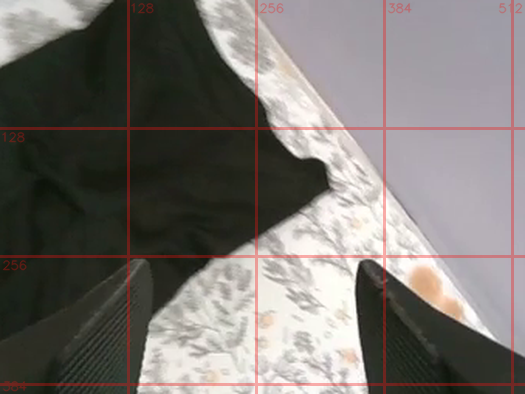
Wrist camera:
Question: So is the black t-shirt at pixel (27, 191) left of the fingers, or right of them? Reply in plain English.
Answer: It's left for the black t-shirt at pixel (27, 191).

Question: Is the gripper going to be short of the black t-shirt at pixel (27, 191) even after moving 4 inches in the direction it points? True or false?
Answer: True

